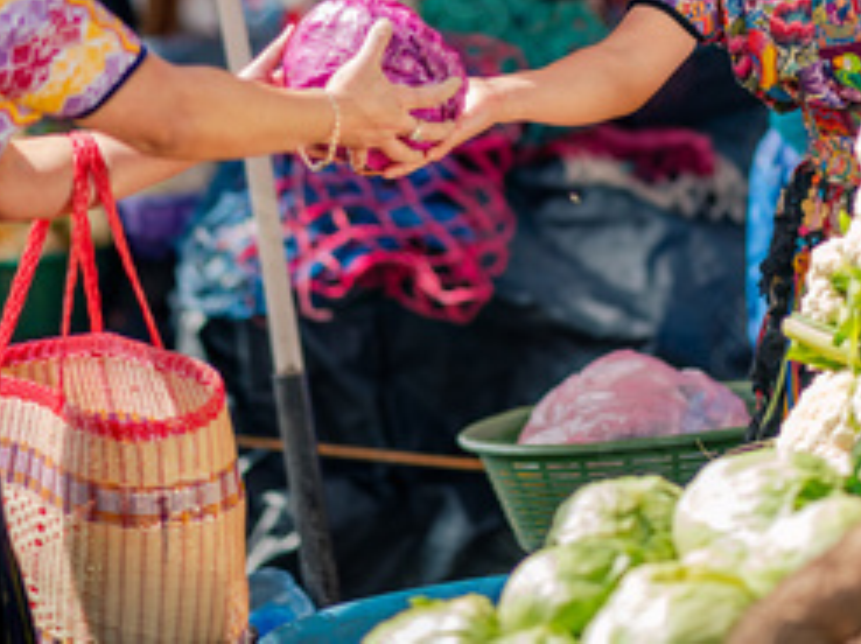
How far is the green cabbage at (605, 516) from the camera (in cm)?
243.6
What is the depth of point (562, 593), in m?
2.31
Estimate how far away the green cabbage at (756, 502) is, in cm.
233.0
